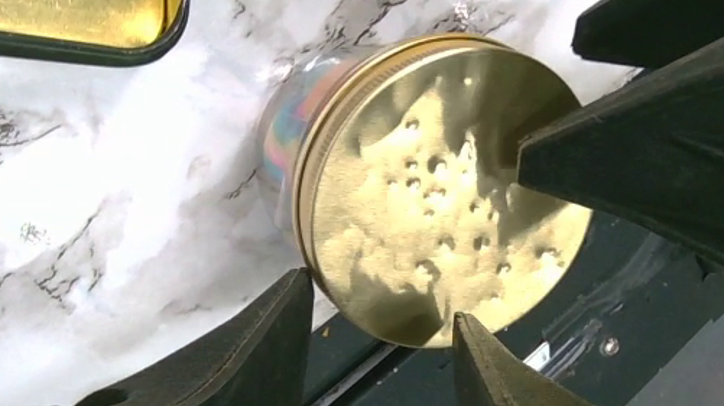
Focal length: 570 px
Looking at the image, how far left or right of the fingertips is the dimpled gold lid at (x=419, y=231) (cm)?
Approximately 1.1cm to the right.

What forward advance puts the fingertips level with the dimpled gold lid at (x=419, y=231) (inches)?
Looks like 0.7in.

